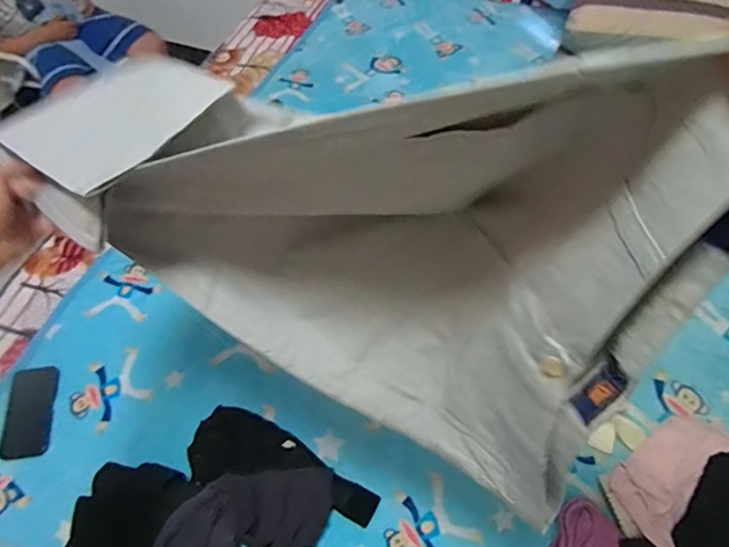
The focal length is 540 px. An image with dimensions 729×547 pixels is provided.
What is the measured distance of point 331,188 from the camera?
0.446m

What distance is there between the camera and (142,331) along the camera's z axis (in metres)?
1.091

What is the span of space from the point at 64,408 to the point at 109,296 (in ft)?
0.809

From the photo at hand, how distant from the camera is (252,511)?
2.835ft

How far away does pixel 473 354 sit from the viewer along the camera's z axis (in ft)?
1.707

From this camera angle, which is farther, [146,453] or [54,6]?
[54,6]

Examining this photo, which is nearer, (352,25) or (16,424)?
(16,424)

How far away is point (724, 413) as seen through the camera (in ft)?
3.339

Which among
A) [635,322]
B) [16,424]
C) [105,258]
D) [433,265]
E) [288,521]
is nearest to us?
[635,322]

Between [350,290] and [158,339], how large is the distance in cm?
63.4

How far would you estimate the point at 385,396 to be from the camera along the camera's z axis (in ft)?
1.948

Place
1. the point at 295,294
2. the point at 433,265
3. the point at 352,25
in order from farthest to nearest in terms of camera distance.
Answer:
the point at 352,25 → the point at 295,294 → the point at 433,265

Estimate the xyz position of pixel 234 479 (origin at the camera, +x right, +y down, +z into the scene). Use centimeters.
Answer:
(-21.4, 33.9, 87.9)

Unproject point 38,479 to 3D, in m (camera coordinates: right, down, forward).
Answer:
(-0.578, 0.365, 0.945)

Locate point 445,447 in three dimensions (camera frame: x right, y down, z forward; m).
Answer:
(0.086, 0.184, 0.570)

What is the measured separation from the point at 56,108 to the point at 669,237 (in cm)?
63.3

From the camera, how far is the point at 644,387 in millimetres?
1047

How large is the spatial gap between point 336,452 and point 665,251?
0.779 meters

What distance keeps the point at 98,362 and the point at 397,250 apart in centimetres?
76.9

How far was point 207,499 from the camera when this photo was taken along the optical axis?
0.858m

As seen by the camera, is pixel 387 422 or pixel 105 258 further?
pixel 105 258

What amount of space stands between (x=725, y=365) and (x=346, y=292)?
0.861m

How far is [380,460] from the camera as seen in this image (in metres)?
0.940
